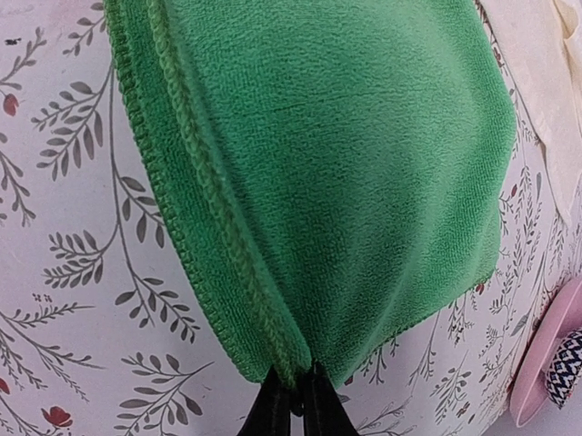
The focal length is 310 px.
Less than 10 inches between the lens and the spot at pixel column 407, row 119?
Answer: Yes
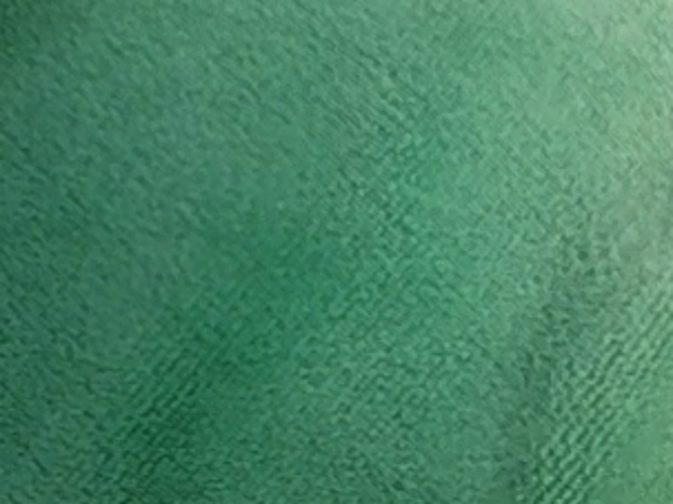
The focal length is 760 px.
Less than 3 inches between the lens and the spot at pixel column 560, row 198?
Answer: No
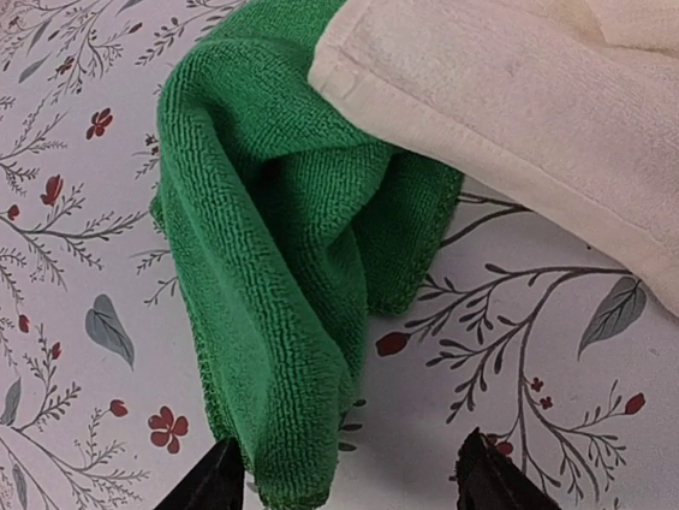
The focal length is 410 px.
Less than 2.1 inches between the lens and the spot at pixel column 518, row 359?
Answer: No
